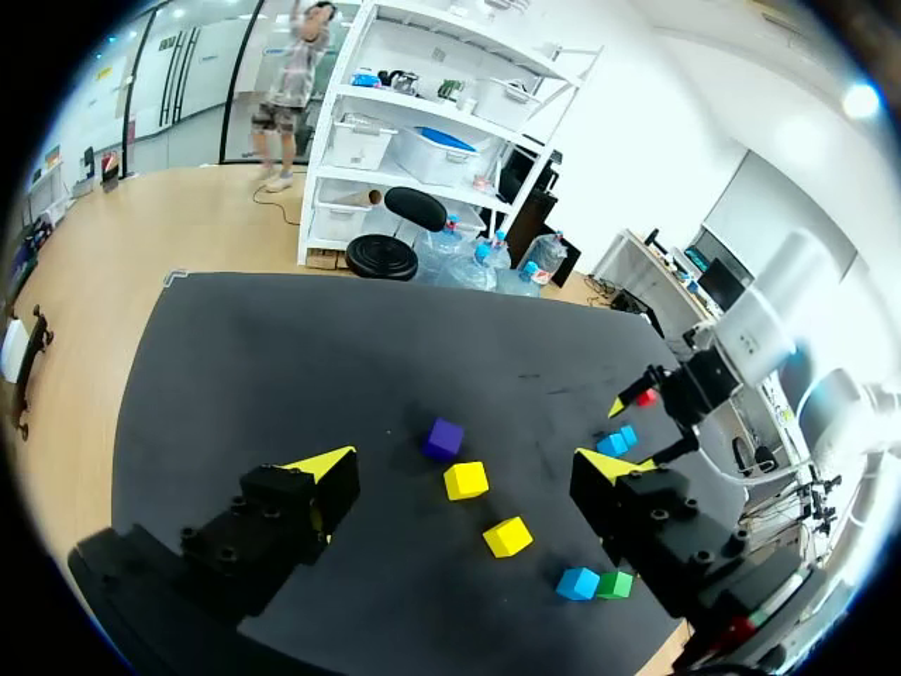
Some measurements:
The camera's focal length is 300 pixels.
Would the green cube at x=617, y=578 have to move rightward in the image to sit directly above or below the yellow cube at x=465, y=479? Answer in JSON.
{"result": "no"}
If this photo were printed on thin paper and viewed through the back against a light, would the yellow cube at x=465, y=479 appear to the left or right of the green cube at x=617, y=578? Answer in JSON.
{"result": "right"}
